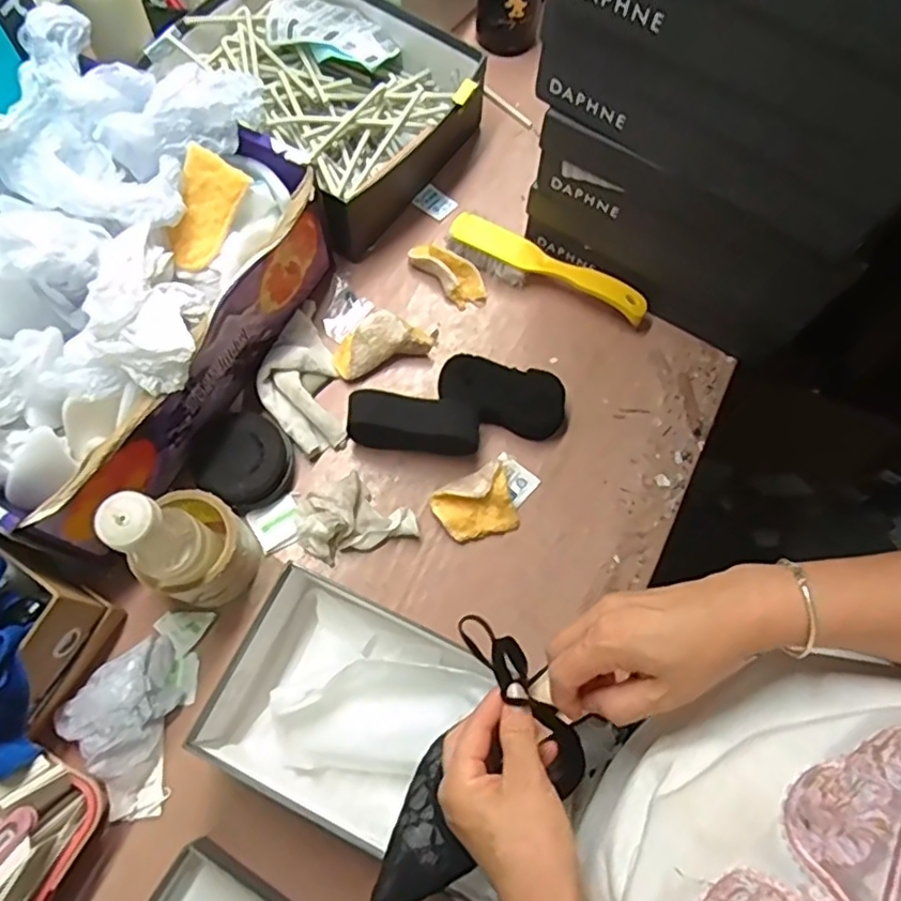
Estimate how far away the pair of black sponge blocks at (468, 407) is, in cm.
64.4
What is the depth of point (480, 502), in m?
0.612
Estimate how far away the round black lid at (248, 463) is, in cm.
63.1
